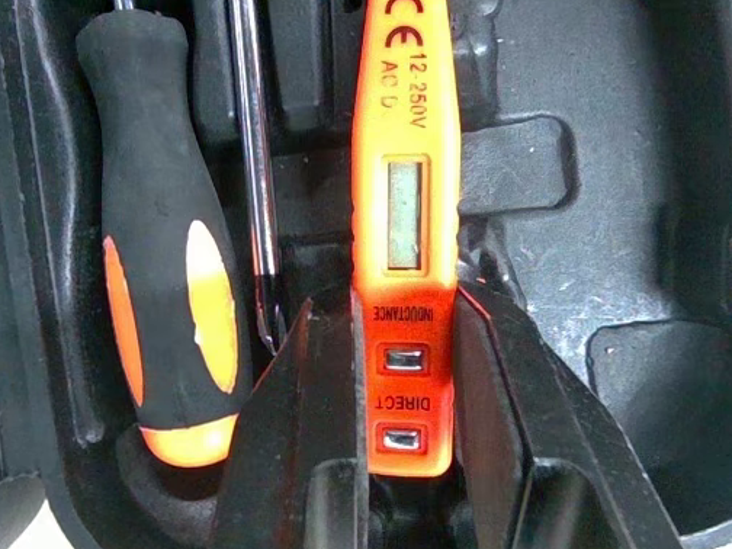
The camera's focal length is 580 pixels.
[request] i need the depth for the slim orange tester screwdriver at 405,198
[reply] About 90 mm
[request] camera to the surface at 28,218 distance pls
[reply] About 98 mm
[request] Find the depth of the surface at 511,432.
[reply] About 63 mm
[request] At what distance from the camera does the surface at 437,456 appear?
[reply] About 99 mm
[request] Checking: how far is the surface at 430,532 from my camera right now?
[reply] About 104 mm
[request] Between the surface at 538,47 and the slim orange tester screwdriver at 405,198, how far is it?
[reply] About 50 mm
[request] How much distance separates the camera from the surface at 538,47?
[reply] About 114 mm
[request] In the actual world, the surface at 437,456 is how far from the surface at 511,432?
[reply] About 38 mm
